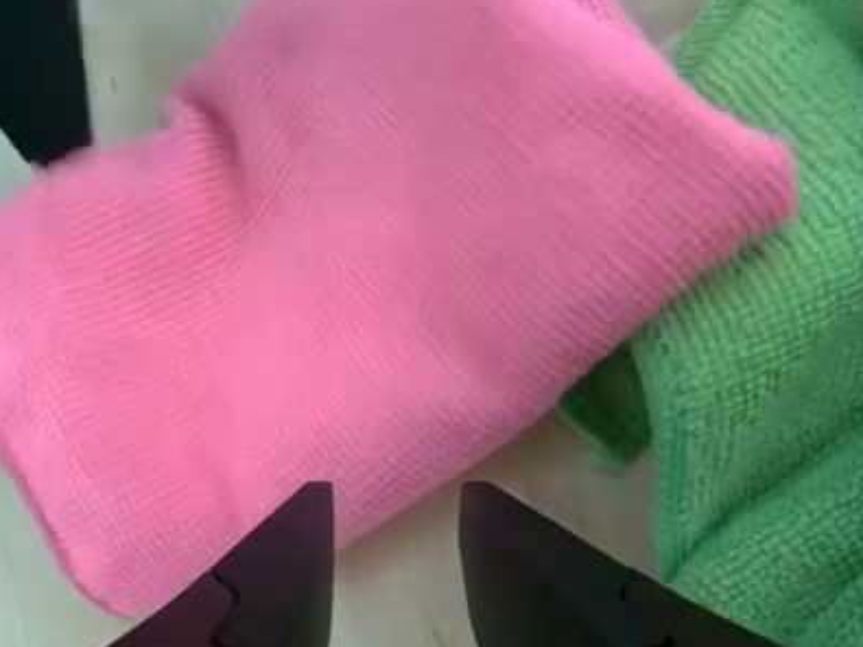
Lining my fingers up with the green towel at (x=805, y=383) takes a sideways move of 6.0 cm to the right.
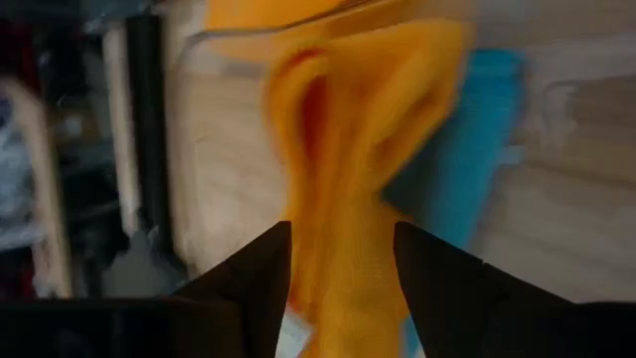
Lining my fingers up with the blue cloth at (x=467, y=149) takes a sideways move of 6.1 cm to the right.
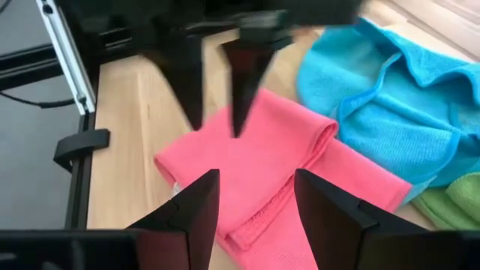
Lining my fingers up with the blue towel at (x=390, y=82) takes a sideways move of 16.3 cm to the right.
